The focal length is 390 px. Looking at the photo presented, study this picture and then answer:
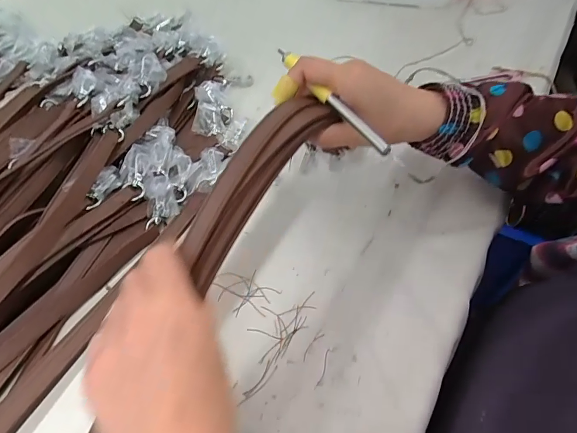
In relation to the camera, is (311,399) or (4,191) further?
(4,191)

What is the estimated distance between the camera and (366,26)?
0.69 m

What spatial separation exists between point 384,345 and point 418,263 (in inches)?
3.47

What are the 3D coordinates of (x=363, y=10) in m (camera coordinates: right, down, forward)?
(0.127, -0.350, 0.659)

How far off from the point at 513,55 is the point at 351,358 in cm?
49.2

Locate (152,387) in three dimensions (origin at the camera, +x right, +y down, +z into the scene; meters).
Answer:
(-0.066, 0.082, 0.187)

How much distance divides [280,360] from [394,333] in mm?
99

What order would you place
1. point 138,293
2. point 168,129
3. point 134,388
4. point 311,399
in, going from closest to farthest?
point 134,388 → point 138,293 → point 311,399 → point 168,129

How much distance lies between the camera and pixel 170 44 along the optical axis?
543 mm

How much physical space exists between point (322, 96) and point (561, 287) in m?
0.23

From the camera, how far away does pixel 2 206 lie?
0.38 meters

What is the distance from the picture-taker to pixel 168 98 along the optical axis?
1.714 ft

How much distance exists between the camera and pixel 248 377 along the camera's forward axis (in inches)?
12.54

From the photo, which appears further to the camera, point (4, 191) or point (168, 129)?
point (168, 129)

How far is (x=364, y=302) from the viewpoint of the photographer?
0.35 m

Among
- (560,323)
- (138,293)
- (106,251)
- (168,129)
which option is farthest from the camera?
(168,129)

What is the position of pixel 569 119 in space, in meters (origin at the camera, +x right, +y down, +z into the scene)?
(0.240, -0.083, 0.331)

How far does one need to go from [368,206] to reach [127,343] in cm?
27.7

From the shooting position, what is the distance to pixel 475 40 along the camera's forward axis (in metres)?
0.54

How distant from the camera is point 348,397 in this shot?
30.2 cm

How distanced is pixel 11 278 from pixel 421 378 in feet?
1.15

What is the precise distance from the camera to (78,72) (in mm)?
456
